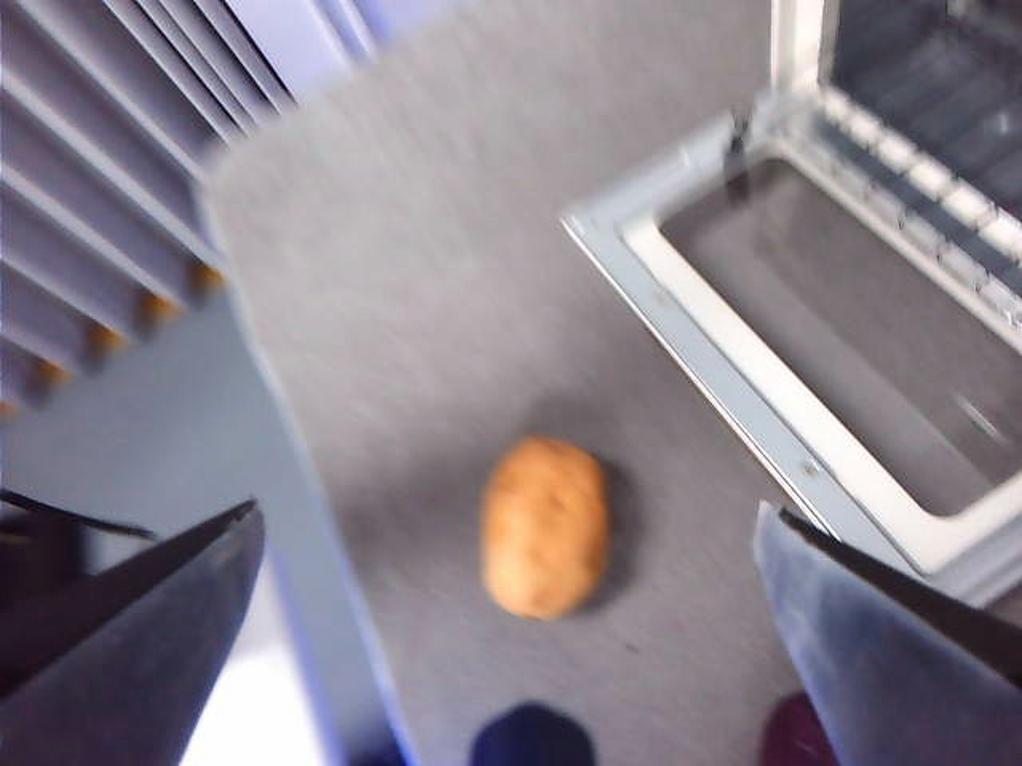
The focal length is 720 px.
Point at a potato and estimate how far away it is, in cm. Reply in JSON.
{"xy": [545, 527], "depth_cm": 35.2}
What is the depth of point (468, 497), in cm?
42.5
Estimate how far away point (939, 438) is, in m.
0.367
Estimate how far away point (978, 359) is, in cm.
37.6
